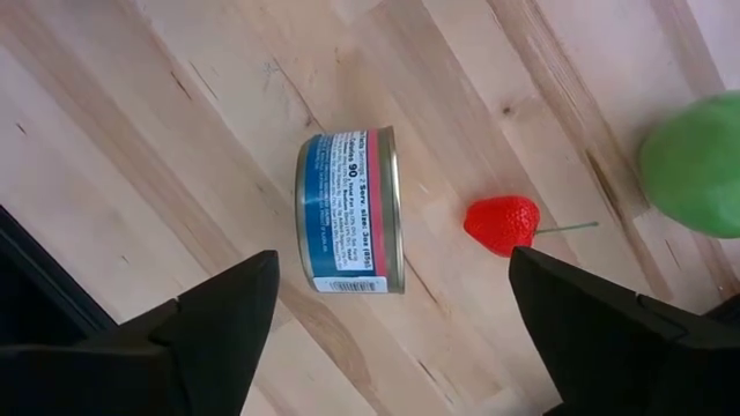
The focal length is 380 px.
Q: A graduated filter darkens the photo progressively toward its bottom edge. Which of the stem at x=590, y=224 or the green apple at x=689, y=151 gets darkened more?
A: the stem
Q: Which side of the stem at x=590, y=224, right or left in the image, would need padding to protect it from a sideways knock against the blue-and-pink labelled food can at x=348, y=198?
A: left
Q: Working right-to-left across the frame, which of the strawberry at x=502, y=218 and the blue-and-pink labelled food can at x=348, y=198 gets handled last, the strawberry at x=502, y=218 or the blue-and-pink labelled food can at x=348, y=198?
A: the blue-and-pink labelled food can
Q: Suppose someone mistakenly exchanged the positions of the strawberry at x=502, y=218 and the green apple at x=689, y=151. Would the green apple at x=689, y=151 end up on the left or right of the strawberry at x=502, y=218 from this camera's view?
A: left
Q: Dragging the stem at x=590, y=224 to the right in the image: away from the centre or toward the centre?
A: away from the centre
